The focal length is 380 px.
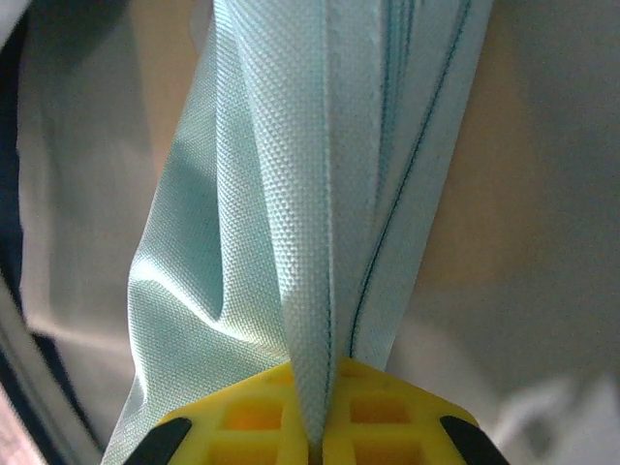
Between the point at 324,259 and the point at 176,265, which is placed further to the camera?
the point at 176,265

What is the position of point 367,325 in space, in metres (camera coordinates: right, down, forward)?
(0.015, 0.025, 0.103)

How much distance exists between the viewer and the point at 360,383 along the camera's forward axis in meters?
0.076

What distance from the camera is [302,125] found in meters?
0.073

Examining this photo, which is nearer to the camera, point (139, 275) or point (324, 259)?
point (324, 259)

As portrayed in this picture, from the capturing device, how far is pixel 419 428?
0.060 m

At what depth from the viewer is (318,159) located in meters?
0.072

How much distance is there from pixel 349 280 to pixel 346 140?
28 mm

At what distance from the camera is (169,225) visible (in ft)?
0.374

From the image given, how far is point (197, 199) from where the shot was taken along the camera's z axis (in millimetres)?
118

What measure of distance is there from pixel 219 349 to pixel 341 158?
6.6 cm

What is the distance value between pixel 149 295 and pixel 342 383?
0.220 ft

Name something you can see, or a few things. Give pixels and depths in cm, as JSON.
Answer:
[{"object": "pale teal cloth", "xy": [320, 223], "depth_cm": 7.2}]

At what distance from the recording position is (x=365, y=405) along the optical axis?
7.1cm

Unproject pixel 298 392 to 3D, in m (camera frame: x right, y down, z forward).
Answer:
(-0.002, 0.030, 0.071)

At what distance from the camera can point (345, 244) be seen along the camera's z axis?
0.074 m
